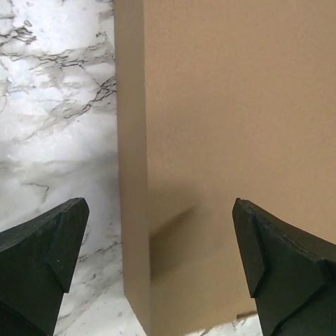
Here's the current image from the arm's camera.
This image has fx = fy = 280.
Q: distance between the spot at pixel (90, 16) and the box at (239, 141)?
(A) 4.9 cm
(B) 14.3 cm
(C) 8.4 cm
B
What's the depth of the box at (239, 141) in this frame?
(A) 8.8 cm
(B) 36.7 cm
(C) 4.3 cm
(D) 17.9 cm
D
Which one's further back, the spot at pixel (328, 315) or the spot at pixel (90, 16)?
(A) the spot at pixel (328, 315)
(B) the spot at pixel (90, 16)
B
need distance the spot at pixel (214, 190) to the spot at pixel (328, 250)
(A) 9.8 cm
(B) 40.0 cm
(C) 19.8 cm
(D) 80.9 cm
A
Range to the spot at pixel (118, 22)?
(A) 5.8 cm
(B) 20.0 cm
(C) 10.8 cm
(D) 3.2 cm
B
From the camera's point of view, which is nearer: the spot at pixel (328, 250) or the spot at pixel (132, 97)?
(A) the spot at pixel (328, 250)
(B) the spot at pixel (132, 97)
A
